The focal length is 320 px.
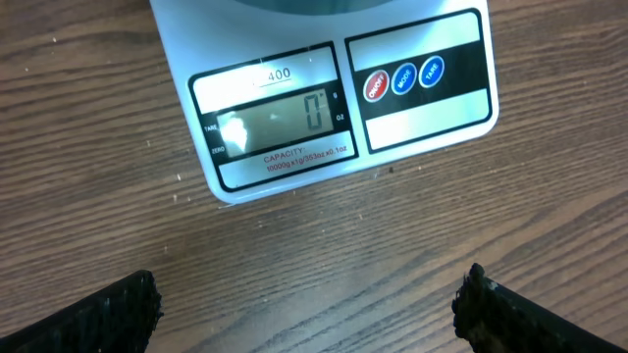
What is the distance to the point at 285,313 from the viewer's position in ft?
0.572

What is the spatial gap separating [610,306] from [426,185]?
0.472ft

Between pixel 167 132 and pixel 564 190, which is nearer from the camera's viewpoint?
pixel 167 132

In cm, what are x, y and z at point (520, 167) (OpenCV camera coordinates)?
(11.9, -0.6, 18.3)

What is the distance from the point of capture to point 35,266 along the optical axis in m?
0.159

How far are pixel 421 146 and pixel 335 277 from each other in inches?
3.32

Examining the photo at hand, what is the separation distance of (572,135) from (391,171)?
11.2 cm

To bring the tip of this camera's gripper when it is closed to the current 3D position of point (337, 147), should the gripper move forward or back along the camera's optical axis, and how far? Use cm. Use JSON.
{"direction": "forward", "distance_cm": 6.0}

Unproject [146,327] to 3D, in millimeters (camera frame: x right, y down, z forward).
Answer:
(-48, 43, 90)

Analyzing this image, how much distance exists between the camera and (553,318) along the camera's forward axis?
6.7cm

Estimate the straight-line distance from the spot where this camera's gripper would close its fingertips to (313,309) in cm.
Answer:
9.0

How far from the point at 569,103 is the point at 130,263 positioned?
0.853ft

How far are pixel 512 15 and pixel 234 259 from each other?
0.204 m

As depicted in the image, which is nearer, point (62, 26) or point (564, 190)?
point (62, 26)

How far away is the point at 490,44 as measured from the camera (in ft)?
0.512

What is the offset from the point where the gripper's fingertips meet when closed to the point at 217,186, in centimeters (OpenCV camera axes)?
(-4.5, -2.9, 5.6)

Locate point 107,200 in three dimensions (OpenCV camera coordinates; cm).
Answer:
(-10.5, 1.2, 16.0)

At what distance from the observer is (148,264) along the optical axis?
6.48 inches

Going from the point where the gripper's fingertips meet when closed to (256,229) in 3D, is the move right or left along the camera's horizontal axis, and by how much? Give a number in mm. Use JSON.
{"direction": "left", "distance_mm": 30}

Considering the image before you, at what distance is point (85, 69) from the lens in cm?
15.5

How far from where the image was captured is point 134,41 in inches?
6.15

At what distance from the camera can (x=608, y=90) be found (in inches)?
7.30

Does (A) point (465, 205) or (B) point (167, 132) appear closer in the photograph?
(B) point (167, 132)

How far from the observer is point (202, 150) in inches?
5.80

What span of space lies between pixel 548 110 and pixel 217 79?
18.3 centimetres
